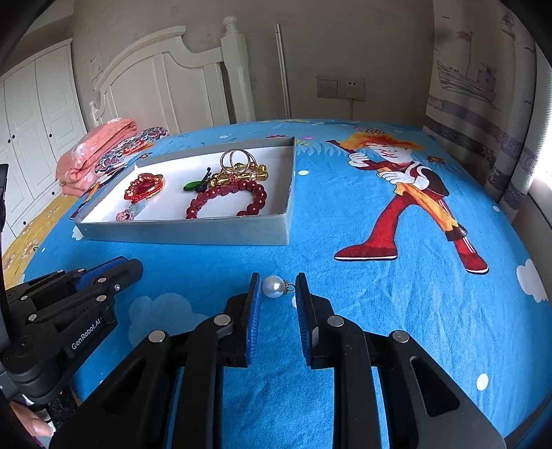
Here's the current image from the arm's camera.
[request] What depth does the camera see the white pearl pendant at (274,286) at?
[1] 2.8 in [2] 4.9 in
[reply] 2
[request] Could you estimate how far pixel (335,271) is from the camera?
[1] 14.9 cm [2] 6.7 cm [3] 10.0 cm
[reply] 1
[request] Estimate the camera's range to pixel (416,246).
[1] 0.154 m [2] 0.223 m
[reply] 1
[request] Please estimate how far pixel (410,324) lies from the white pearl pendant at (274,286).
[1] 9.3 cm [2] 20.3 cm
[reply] 1
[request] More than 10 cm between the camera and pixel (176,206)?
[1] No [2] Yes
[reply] 2
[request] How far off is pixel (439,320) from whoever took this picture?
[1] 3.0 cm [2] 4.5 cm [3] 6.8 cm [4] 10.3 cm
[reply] 4
